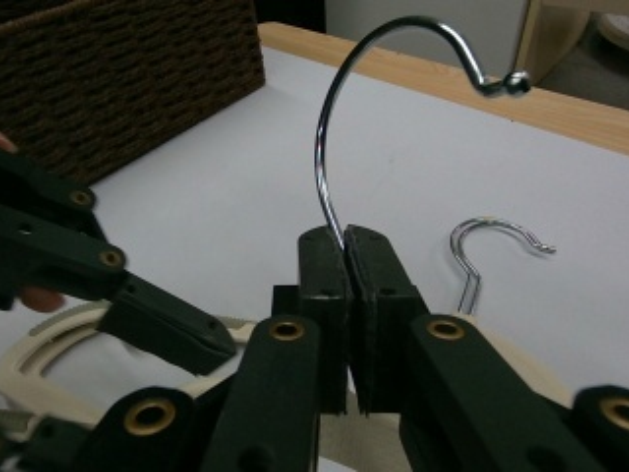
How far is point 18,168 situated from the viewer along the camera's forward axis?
0.104 metres

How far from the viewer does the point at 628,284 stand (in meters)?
0.231

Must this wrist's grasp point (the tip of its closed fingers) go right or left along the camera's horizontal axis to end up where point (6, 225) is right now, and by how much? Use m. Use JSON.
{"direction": "left", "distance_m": 0.089}

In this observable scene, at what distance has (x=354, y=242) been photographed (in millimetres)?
97

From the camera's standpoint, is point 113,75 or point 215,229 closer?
point 215,229

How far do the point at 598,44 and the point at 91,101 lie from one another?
194.3cm

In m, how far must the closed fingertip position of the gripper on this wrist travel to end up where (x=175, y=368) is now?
0.148

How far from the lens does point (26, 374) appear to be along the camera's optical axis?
0.223 metres

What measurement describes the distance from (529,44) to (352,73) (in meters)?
1.138

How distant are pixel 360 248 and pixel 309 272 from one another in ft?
0.047

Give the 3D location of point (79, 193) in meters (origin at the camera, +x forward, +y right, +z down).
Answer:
(0.118, -0.066, -0.012)

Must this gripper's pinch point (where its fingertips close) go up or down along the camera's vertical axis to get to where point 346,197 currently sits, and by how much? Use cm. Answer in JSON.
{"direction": "up", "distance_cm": 3.3}

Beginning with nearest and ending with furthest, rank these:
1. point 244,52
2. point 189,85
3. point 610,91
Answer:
point 189,85 < point 244,52 < point 610,91

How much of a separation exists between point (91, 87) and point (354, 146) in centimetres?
20.2

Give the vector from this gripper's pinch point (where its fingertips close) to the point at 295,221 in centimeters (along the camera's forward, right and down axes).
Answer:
(17.7, -1.8, -1.6)

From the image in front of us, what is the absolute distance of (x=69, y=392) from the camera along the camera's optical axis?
0.217 metres

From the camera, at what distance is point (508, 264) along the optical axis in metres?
0.248

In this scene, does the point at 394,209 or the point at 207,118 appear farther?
the point at 207,118

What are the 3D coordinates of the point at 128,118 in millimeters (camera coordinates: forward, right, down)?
(335, -148, -93)

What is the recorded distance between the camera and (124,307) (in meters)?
0.104

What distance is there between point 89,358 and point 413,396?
0.213m

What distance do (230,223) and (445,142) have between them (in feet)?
0.574

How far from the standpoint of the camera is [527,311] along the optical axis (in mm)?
225

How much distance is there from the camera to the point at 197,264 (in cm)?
27.1

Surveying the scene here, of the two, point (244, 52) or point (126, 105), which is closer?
point (126, 105)

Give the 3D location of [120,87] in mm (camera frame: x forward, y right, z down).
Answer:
(321, -148, -114)

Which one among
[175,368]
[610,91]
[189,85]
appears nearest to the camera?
[175,368]
